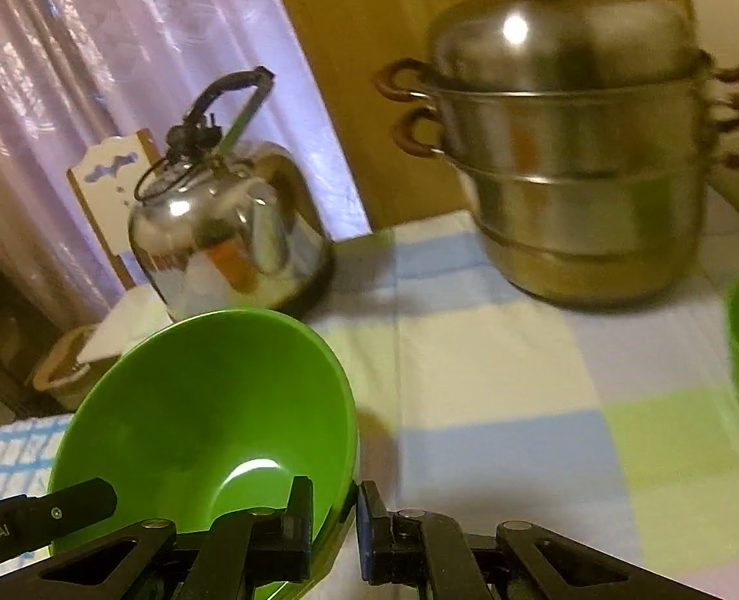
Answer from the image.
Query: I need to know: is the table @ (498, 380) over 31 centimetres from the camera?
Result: yes
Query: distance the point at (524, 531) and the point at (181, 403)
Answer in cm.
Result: 16.6 centimetres
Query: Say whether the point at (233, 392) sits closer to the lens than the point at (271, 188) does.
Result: yes
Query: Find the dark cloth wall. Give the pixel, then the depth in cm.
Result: not in the image
